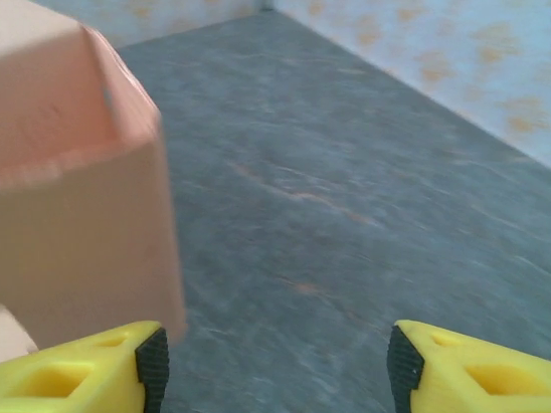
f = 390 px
Q: Which is at a greater distance from the camera, the surface at (509, 195) or the surface at (549, 270)?
A: In this photo, of the surface at (509, 195) and the surface at (549, 270), the more distant one is the surface at (509, 195).
Q: Pick the nearer of the surface at (487, 304) and the surface at (246, 94).
A: When the surface at (487, 304) and the surface at (246, 94) are compared by distance to the camera, the closer is the surface at (487, 304).
Q: Can you tell me whether the surface at (513, 41) or the surface at (131, 27) is closer to the camera?
A: Between the surface at (513, 41) and the surface at (131, 27), the one more in the foreground is the surface at (513, 41).
Q: dist the surface at (513, 41) to the surface at (131, 27)?
A: In the real scene, the surface at (513, 41) and the surface at (131, 27) are separated by 622 millimeters, point to point.
Q: i need the depth for the surface at (387, 69)
A: The surface at (387, 69) is at a depth of 618 millimeters.
Q: how far away is the surface at (246, 94) from the surface at (549, 270)
A: The real-world distance between the surface at (549, 270) and the surface at (246, 94) is approximately 416 millimeters.
Q: I'd like to know the distance between the surface at (509, 195) and the surface at (387, 69).
A: distance from the surface at (509, 195) to the surface at (387, 69) is roughly 290 millimeters
